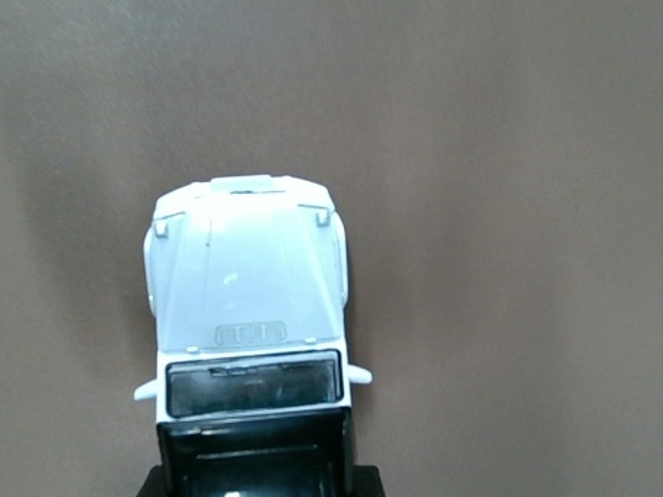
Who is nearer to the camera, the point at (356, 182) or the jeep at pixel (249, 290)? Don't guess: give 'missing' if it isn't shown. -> The jeep at pixel (249, 290)
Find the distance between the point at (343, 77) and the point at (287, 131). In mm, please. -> About 22 millimeters
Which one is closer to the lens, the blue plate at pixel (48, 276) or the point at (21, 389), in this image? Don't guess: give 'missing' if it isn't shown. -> missing
